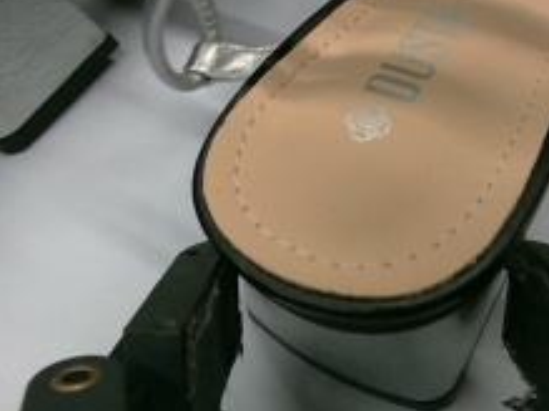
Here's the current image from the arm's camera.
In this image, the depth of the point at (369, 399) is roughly 0.113 m.
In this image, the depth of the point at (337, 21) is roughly 0.101 m.
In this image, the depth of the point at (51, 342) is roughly 0.132 m.
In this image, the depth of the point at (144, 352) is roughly 0.066 m.
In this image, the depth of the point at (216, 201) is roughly 0.082 m.
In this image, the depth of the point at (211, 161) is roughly 0.086 m.
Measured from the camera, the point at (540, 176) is 0.076 m away.
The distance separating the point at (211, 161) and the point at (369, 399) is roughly 0.063 m.
